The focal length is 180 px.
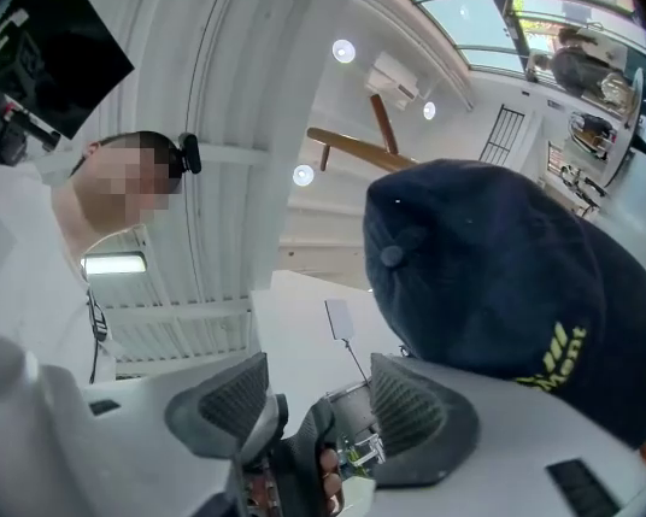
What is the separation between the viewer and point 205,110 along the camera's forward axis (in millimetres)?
1033

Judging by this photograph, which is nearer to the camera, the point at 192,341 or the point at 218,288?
the point at 218,288

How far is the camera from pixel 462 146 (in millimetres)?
4528

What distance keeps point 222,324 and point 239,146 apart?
8.996 feet

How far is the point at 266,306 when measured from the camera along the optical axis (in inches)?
88.32

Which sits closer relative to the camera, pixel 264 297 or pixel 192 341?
pixel 264 297

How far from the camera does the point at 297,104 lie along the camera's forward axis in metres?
1.143

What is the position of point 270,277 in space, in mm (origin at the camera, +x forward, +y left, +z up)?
(2231, 665, -243)

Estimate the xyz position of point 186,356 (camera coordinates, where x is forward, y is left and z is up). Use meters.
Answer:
(2.901, 2.828, -2.018)

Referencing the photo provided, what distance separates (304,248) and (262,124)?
5.009 meters

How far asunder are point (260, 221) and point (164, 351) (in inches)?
131.89

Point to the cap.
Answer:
[508, 277]

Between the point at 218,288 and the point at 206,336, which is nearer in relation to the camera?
the point at 218,288

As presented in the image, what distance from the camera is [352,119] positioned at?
4.260 metres

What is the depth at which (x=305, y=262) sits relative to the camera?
652.0cm

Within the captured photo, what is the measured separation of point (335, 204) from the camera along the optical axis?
19.440 feet

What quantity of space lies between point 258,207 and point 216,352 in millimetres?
3431

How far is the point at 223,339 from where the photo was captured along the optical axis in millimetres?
3054
